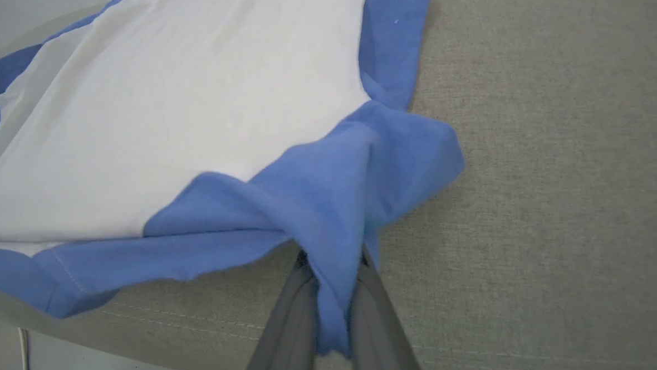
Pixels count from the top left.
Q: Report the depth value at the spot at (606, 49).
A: 172 millimetres
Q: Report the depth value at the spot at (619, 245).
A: 117 millimetres
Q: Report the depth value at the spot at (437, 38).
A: 200 millimetres
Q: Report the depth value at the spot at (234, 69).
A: 219 millimetres
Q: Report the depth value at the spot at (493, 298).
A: 120 millimetres
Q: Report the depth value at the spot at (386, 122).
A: 134 millimetres
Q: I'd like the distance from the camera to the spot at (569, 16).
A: 195 millimetres
